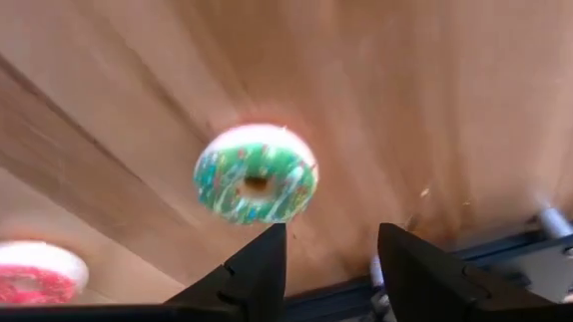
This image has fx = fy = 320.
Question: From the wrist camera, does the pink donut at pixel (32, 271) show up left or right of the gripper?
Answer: left

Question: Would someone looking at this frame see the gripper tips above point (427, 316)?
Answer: yes

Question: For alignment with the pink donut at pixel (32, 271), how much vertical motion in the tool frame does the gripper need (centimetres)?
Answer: down: 4.8cm

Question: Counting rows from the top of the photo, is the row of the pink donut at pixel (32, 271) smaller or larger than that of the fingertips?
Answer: larger

